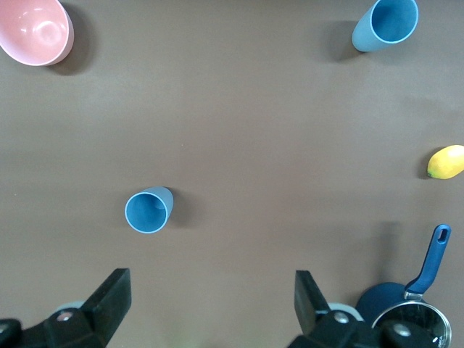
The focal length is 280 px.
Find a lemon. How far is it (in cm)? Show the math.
Location: (446, 162)
Edges: (445, 147), (445, 178)
Apparent size = 178 - 147 = 31 px
True size: about 6.4 cm
Depth = focal length * true size / apparent size = 280 * 6.4 / 31 = 57.8 cm
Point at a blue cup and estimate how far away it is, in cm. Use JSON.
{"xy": [390, 21], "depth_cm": 50.8}
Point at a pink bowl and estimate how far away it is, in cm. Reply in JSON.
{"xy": [36, 27], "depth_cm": 54.0}
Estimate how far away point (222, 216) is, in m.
0.624
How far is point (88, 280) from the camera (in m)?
0.653
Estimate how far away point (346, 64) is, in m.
0.566
